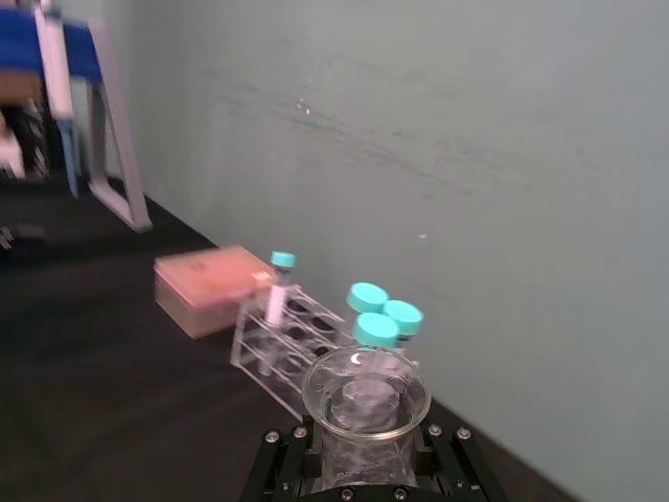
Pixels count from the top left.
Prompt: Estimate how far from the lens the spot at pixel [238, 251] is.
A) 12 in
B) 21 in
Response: B)

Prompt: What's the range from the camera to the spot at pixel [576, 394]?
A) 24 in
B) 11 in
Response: A)

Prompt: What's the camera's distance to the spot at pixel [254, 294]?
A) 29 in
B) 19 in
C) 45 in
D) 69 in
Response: B)

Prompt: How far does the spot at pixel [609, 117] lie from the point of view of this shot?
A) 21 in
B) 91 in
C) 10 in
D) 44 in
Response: A)

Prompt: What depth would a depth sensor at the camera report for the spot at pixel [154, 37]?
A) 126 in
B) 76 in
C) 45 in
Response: C)

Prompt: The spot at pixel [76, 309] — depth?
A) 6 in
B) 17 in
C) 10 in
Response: B)

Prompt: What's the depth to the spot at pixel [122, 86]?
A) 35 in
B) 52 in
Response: B)

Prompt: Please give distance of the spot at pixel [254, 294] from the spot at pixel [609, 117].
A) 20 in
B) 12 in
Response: A)

